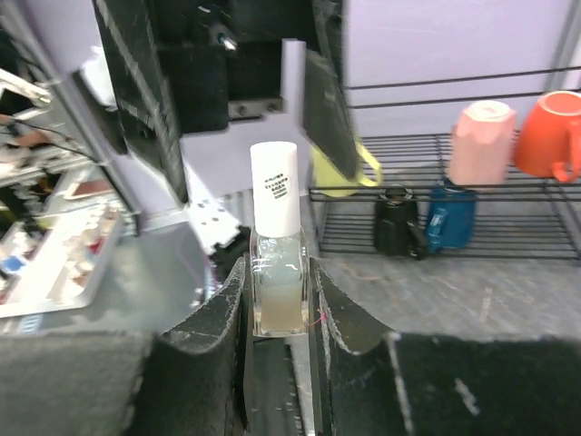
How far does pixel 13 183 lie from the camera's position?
45.99 inches

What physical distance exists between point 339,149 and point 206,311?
122 millimetres

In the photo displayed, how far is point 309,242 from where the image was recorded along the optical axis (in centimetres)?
71.8

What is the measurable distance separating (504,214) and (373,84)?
36.9 cm

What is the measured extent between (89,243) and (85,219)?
93 millimetres

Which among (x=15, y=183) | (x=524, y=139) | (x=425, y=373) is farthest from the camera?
(x=15, y=183)

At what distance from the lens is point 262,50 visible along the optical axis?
0.212m

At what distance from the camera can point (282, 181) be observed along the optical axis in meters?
0.116

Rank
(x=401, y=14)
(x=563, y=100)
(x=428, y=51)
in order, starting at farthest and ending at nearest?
(x=428, y=51) > (x=401, y=14) > (x=563, y=100)

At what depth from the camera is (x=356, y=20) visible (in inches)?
26.11

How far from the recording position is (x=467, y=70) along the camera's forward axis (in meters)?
0.765

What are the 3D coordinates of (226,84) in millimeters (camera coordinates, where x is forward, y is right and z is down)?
(204, -36, -78)

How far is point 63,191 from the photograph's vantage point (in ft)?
3.428

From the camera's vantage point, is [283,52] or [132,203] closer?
[283,52]

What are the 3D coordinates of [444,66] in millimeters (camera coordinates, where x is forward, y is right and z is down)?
(752, 332, -325)

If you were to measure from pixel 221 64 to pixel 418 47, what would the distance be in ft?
2.151

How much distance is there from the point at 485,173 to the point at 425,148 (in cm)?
37.5

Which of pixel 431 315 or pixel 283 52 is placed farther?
pixel 431 315

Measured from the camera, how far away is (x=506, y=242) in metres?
0.623

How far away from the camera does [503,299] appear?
55.1cm

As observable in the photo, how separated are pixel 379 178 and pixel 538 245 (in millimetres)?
316

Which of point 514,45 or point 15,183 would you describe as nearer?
point 514,45

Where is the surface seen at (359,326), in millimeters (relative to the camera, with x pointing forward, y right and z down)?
(79, 16, 24)
